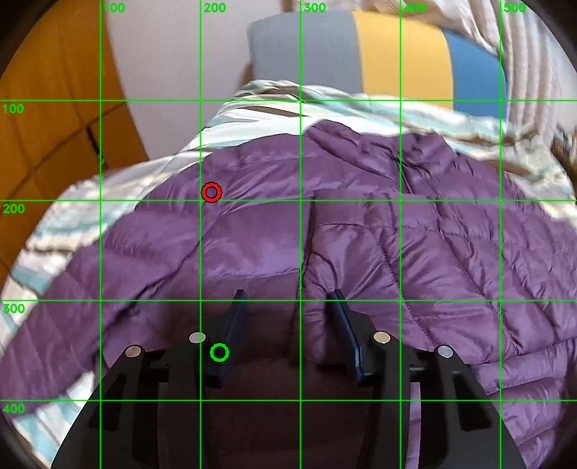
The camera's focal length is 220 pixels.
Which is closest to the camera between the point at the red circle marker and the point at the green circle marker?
the point at the green circle marker
